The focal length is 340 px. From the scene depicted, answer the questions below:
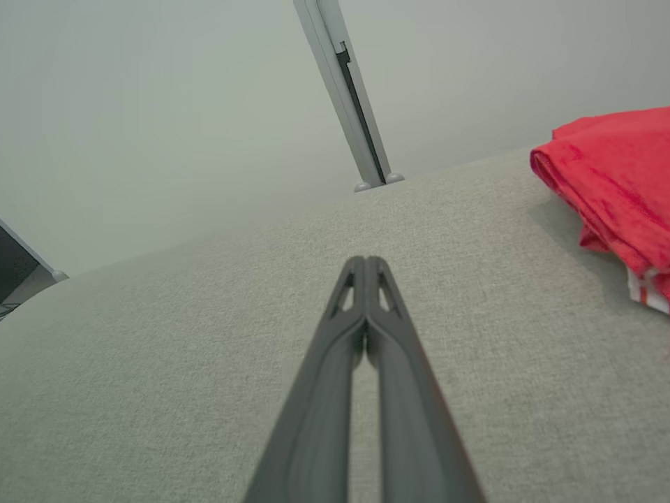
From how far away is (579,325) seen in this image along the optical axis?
7.01 inches

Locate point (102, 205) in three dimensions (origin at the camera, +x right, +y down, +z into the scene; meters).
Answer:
(-0.563, -0.113, 0.875)

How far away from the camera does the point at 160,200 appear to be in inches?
33.14

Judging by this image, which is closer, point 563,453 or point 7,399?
point 563,453

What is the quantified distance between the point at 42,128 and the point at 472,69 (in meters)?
0.888

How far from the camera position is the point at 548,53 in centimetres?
53.1

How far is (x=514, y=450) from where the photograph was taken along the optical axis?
5.86 inches

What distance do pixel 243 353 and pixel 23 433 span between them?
0.685ft

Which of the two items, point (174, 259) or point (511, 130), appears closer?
point (174, 259)

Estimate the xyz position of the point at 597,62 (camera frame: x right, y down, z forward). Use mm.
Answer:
(442, -321, 524)

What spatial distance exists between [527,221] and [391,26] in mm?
463

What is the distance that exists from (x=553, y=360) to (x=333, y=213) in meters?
0.282

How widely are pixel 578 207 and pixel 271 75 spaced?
23.28 inches

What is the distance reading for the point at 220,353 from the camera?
0.895 ft

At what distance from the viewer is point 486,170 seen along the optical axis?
360 mm

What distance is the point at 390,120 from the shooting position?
2.141 ft

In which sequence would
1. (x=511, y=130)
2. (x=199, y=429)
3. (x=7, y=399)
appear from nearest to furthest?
(x=199, y=429) < (x=7, y=399) < (x=511, y=130)

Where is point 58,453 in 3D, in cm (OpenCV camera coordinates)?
(-20.4, 14.9, 26.3)

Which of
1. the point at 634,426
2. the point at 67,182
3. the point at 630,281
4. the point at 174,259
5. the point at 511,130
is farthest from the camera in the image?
the point at 67,182

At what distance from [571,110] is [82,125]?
3.197ft

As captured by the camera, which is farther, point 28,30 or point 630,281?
point 28,30

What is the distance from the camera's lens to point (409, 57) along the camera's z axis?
0.578 meters

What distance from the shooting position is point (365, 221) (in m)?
0.356
